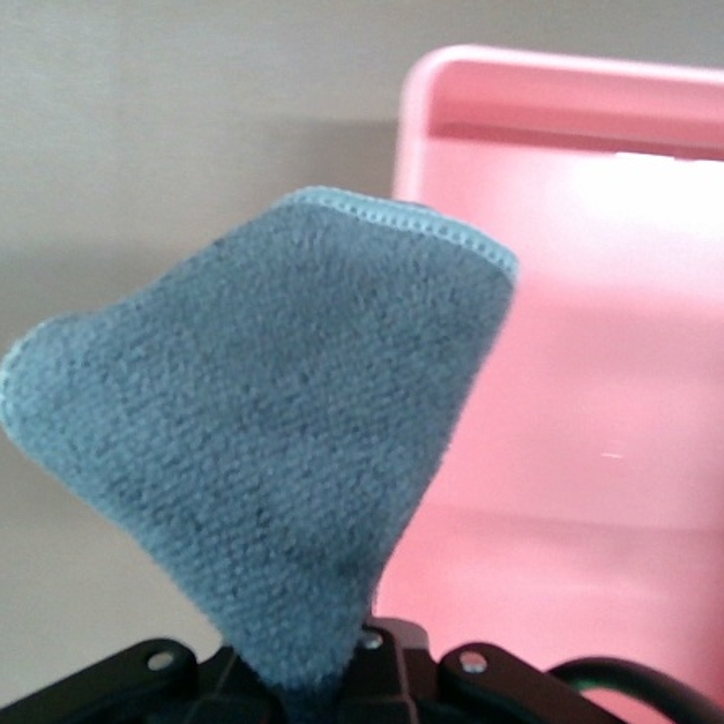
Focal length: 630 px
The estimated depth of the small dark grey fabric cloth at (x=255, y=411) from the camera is 11.3cm.
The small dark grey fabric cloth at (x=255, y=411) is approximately 7.9cm in width.
